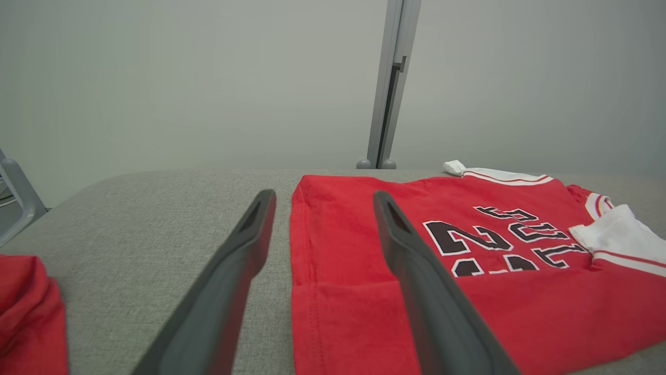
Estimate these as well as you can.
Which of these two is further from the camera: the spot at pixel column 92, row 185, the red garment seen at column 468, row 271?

the spot at pixel column 92, row 185

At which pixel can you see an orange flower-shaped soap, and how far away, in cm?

I can't see the orange flower-shaped soap here.

